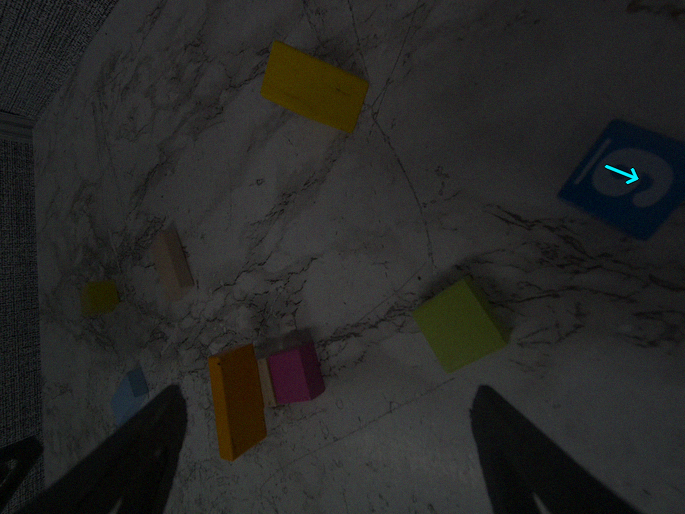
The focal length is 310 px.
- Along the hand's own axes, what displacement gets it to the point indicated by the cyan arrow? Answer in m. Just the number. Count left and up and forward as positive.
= (-0.107, +0.055, +0.038)
